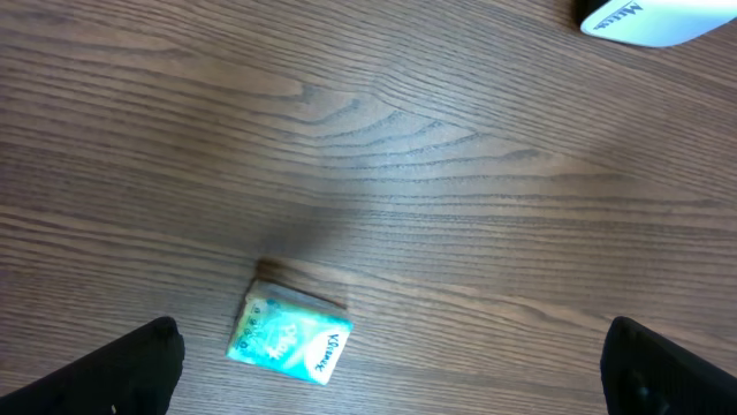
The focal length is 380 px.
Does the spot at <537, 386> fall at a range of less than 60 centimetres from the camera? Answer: Yes
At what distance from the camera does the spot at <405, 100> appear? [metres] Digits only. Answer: 0.268
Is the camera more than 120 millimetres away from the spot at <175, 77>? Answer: Yes
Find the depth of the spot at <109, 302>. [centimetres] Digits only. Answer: 25.5
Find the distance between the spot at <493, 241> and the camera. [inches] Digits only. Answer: 11.7
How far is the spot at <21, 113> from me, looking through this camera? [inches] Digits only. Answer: 9.0
